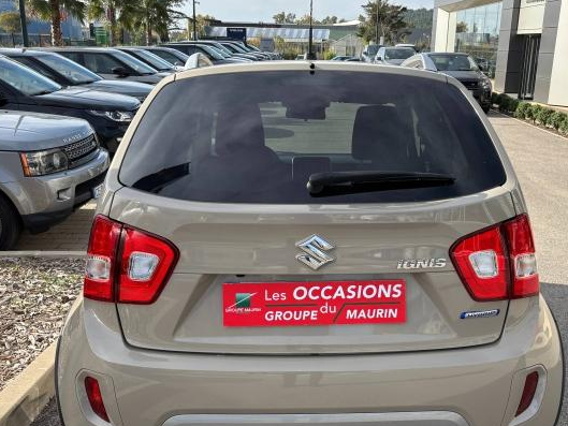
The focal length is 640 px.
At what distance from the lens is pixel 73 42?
47.0 m

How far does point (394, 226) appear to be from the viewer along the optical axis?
6.70ft

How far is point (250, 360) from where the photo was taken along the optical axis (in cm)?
206

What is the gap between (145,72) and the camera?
557 inches

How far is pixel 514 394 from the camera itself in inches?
81.7

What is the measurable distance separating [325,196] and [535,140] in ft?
44.1

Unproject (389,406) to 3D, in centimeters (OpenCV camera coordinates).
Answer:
(34, 62, 202)

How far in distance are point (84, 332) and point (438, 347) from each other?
1.20m

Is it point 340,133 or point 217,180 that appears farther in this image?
point 340,133

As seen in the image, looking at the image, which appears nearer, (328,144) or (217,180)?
(217,180)

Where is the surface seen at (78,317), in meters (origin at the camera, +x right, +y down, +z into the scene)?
(-0.72, 0.37, 2.29)

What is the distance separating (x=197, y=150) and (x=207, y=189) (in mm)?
202

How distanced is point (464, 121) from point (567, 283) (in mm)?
3439

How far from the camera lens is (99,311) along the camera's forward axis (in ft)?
7.18

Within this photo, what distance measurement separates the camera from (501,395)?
2.05 meters

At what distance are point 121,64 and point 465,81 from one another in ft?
33.8

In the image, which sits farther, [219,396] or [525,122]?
[525,122]

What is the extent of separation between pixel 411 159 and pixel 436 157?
0.30 ft

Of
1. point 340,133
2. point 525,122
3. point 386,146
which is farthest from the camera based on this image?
point 525,122

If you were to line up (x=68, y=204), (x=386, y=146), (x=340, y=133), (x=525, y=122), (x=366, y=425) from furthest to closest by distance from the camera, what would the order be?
1. (x=525, y=122)
2. (x=68, y=204)
3. (x=340, y=133)
4. (x=386, y=146)
5. (x=366, y=425)

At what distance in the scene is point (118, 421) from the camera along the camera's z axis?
212 centimetres

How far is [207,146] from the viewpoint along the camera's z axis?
2287 mm

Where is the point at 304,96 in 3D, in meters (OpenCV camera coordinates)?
(0.08, -0.46, 2.52)
